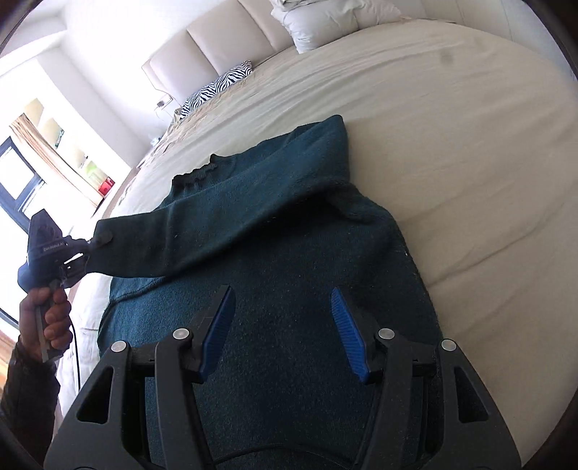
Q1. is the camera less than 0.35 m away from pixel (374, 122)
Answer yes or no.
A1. yes

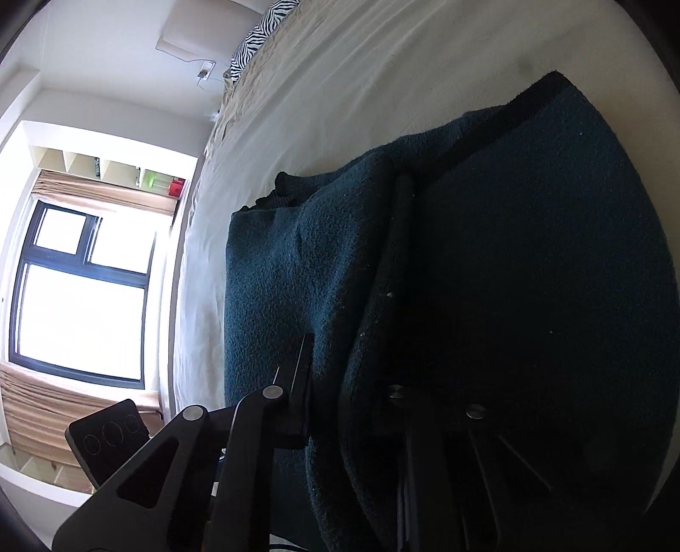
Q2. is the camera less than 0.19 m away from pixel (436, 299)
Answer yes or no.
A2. yes

